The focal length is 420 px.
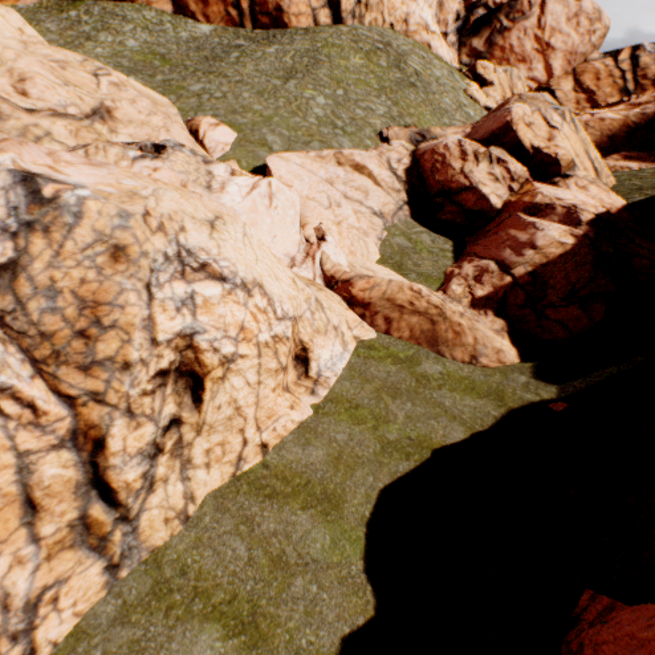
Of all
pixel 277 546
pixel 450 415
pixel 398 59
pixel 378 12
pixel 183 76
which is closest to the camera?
pixel 277 546

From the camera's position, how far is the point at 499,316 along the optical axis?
689 inches

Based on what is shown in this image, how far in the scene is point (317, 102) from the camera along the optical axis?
2967 cm

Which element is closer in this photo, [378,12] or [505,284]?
[505,284]

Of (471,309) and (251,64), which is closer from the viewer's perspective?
(471,309)

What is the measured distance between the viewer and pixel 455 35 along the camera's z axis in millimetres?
54323

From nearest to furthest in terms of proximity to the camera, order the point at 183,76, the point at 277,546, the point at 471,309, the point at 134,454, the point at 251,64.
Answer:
1. the point at 134,454
2. the point at 277,546
3. the point at 471,309
4. the point at 183,76
5. the point at 251,64

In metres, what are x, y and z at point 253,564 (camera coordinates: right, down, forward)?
(-1.65, 5.31, 9.82)

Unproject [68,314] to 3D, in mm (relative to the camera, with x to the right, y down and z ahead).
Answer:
(-5169, -265, 8452)

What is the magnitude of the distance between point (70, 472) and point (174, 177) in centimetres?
974

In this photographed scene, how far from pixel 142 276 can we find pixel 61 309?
1644 millimetres

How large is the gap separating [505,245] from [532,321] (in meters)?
4.30

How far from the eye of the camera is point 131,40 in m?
33.6

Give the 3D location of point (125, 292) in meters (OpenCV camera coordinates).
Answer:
(-4.13, -0.73, 8.64)

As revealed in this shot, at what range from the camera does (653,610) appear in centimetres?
752

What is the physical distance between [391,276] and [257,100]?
18.4m

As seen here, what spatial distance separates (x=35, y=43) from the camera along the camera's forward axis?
2263 cm

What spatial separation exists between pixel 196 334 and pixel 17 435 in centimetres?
369

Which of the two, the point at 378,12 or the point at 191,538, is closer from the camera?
the point at 191,538

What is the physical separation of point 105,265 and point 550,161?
24820 mm

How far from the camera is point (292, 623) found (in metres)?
9.01

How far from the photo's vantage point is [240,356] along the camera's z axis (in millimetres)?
10532

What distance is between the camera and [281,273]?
13.0m
